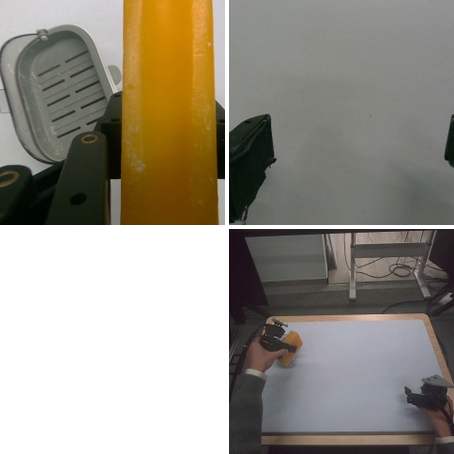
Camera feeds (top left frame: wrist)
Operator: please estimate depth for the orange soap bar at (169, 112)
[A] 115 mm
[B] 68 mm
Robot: [B] 68 mm
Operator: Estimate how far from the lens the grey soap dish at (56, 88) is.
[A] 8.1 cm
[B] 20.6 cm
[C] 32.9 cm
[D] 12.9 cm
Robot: [B] 20.6 cm
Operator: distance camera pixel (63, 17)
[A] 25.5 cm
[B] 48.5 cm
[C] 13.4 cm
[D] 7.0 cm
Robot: [A] 25.5 cm
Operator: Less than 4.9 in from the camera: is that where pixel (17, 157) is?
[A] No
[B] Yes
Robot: [A] No
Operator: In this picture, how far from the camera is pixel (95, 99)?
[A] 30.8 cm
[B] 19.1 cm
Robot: [B] 19.1 cm
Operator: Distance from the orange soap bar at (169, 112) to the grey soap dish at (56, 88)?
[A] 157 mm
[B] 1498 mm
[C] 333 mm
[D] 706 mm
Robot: [A] 157 mm
